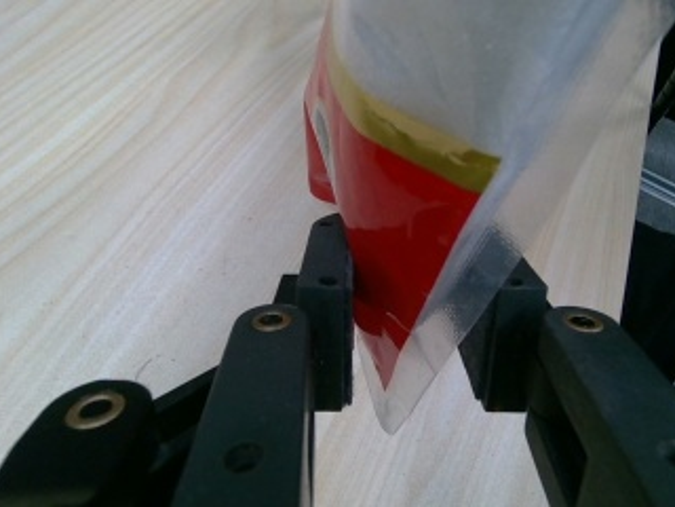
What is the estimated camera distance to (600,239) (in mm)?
243

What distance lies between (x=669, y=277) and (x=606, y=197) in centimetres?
12.5

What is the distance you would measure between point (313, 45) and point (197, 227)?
0.494 ft

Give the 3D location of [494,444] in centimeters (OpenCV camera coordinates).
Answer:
(6.4, 7.7, 18.0)

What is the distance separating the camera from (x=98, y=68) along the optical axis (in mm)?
253

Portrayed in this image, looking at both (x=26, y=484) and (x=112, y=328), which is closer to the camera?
(x=26, y=484)

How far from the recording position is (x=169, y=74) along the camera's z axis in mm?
258

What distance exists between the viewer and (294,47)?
28.6 centimetres

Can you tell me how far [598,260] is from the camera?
9.27 inches

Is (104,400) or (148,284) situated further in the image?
(148,284)

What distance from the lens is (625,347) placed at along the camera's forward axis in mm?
66

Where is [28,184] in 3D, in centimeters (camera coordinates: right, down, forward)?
(-13.6, -3.0, 21.0)

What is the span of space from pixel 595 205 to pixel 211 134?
0.22 metres

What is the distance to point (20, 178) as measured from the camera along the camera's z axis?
21.1 cm

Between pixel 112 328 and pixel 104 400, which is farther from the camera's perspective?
pixel 112 328

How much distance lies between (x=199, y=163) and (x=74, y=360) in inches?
4.09

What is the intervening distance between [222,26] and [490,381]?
27.9 cm

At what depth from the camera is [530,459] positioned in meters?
0.18

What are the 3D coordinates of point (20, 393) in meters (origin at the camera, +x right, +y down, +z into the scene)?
(-0.111, 0.049, 0.168)

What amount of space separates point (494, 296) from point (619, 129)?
0.29m

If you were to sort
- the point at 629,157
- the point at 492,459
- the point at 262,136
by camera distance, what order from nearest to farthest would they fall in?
the point at 492,459, the point at 262,136, the point at 629,157

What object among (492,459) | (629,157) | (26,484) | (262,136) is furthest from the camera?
(629,157)

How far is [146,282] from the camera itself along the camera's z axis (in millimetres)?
195
